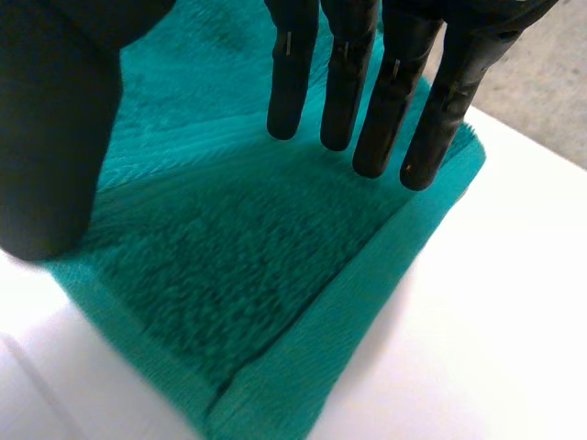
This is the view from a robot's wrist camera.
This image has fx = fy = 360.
How far is point (513, 121) to point (393, 373) in cm? Just the number. Answer: 47.5
Checking: how far is point (503, 113) from point (558, 17) in cm? Just the number. Answer: 11.4
How far away from the viewer does point (393, 373) sit in cm? Just the number. Answer: 11.4
Work out how far point (569, 60) is from point (575, 159). Use cm. Just the number. Answer: 12.0
Is point (503, 113) out past 100 centimetres from the camera? Answer yes or no. Answer: No.
From the camera, how far is point (558, 17) in cm? Just the number. Answer: 41.4
I'd like the distance from the camera to point (569, 60). Use cm. Just the number. Answer: 42.0
Looking at this photo, what's the depth of point (521, 134) in cm? Just the number. Answer: 46.5
